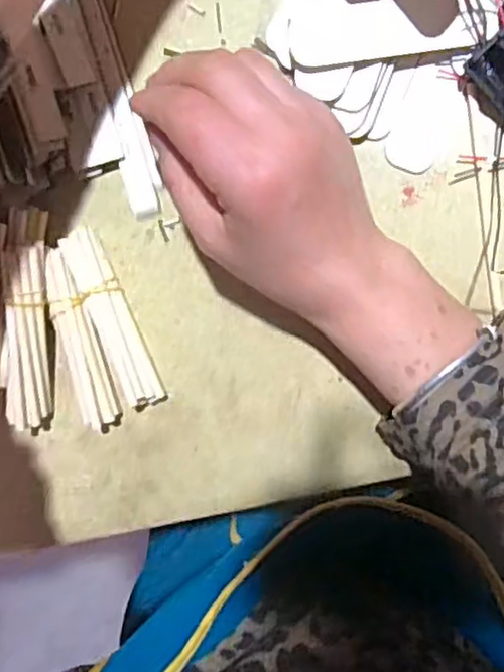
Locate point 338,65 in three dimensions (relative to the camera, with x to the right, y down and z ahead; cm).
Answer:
(4.5, -14.2, 32.4)

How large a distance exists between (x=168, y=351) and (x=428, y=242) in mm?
160

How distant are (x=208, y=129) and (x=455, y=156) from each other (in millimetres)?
143

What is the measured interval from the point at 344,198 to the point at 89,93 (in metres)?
0.164

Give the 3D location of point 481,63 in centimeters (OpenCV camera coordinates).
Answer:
(11.4, -13.6, 30.0)

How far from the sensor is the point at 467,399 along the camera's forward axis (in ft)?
0.972

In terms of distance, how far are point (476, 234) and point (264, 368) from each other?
13.9 centimetres

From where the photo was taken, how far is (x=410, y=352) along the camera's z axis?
0.981 feet

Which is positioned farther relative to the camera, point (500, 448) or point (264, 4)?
point (264, 4)

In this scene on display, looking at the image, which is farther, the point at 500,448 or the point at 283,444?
the point at 283,444

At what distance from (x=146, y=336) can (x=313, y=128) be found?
0.546ft

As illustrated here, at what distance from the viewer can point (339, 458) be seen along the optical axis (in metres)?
0.374

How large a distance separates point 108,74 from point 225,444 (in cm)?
21.7

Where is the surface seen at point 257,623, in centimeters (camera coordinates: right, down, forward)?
(0.6, 12.0, 30.2)

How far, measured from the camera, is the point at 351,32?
31.9 cm

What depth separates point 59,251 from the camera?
15.00 inches

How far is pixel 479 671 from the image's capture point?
27.2 centimetres

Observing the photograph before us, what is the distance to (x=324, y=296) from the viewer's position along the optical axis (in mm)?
296

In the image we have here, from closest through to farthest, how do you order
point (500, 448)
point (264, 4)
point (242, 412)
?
1. point (500, 448)
2. point (264, 4)
3. point (242, 412)

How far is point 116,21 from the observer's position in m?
0.364

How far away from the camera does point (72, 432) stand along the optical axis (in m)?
0.417

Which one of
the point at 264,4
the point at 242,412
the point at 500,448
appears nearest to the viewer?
the point at 500,448
